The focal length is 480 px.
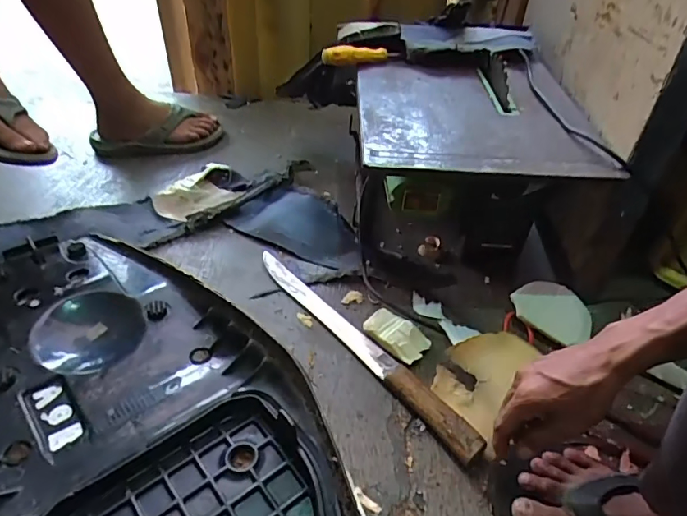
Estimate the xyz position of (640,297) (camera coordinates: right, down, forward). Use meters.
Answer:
(0.481, 0.063, 0.754)

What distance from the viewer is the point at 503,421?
0.459m

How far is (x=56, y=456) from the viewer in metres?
0.463

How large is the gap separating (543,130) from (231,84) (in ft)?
2.446

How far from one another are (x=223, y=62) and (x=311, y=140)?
0.311 meters

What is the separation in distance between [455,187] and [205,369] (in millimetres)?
367

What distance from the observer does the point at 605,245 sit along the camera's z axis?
660 mm

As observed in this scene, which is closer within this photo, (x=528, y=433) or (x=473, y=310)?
(x=528, y=433)

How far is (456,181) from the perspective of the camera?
0.582 meters

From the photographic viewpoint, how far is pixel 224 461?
44.3cm

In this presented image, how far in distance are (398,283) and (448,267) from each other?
0.085 m

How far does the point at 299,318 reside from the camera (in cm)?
68.4

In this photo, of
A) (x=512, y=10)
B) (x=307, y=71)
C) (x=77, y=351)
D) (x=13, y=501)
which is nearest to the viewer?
(x=13, y=501)

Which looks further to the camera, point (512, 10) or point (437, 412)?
point (512, 10)

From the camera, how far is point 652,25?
55.0cm

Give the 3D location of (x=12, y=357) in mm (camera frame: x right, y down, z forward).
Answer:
(-345, 103, 522)

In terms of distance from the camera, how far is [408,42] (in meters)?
0.758

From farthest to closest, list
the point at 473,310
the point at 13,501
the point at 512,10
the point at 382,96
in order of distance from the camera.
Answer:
the point at 512,10
the point at 473,310
the point at 382,96
the point at 13,501

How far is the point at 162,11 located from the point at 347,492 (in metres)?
1.082

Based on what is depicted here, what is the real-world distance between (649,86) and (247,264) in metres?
0.587

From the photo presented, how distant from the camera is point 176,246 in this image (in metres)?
0.775

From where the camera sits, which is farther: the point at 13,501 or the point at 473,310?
the point at 473,310

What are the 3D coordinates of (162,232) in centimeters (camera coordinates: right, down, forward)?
(-29.3, -4.2, 79.9)
